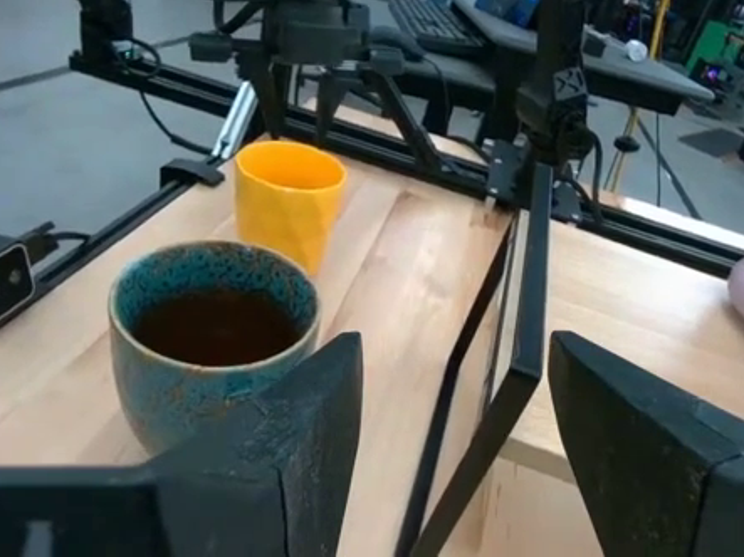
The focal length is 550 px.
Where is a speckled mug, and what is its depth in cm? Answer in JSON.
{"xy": [177, 395], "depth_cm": 23.7}
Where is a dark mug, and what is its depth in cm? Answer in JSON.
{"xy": [215, 306], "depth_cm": 31.5}
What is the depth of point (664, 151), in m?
4.105
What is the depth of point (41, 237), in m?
0.380
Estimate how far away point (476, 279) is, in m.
0.552
